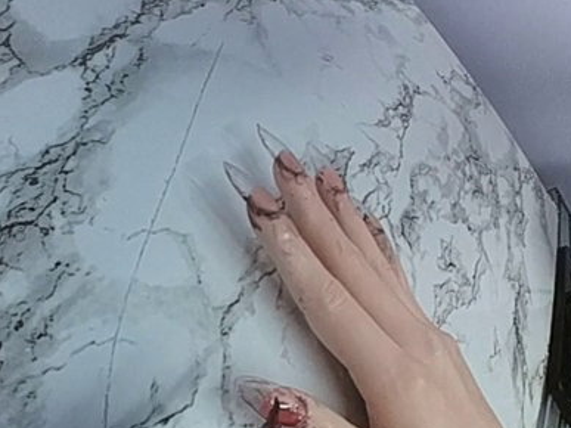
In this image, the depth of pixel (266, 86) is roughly twenty-four centimetres.
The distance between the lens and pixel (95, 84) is seventeen centimetres.
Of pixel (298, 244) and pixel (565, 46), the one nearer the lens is pixel (298, 244).
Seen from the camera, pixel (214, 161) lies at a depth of nineteen centimetres.
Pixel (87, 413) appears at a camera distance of twelve centimetres.
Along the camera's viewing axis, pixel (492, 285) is thirty-one centimetres out.
